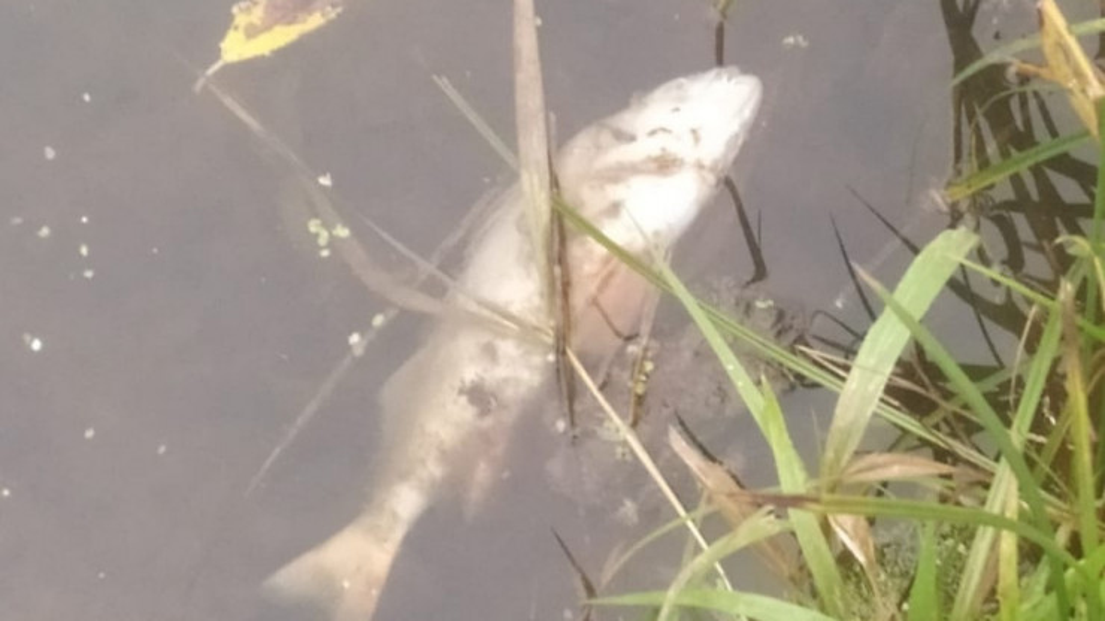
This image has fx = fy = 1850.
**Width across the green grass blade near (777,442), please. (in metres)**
0.010 metres wide.

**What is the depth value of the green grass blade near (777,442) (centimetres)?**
The green grass blade near (777,442) sits about 92.1 centimetres away.

